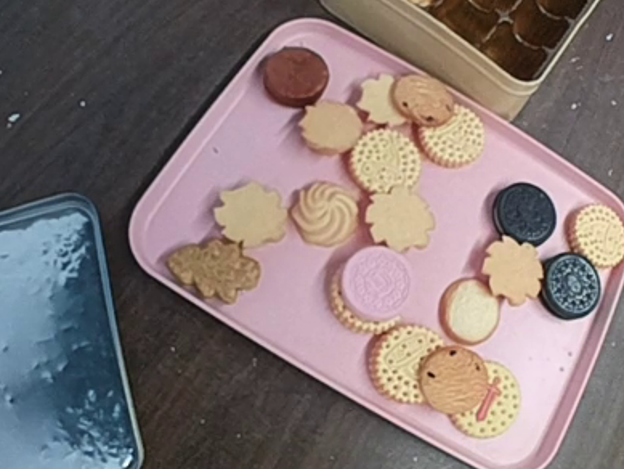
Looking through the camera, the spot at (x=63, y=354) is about 30.2 centimeters away.
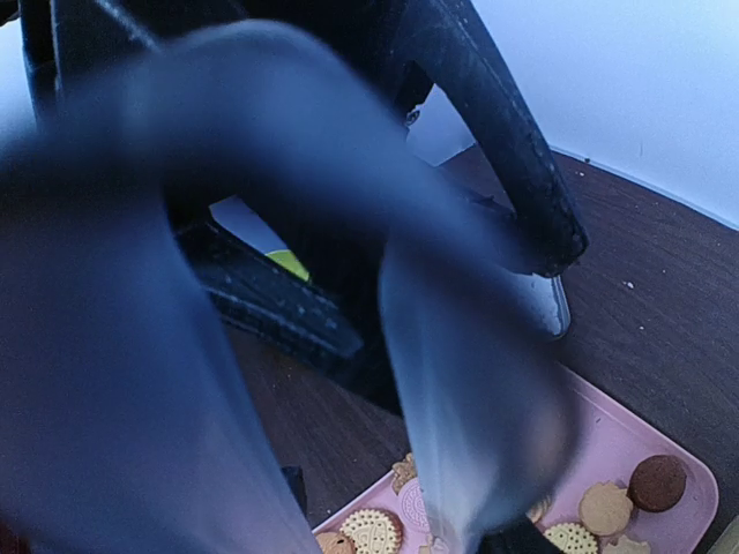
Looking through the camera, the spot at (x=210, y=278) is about 6.6 centimeters away.
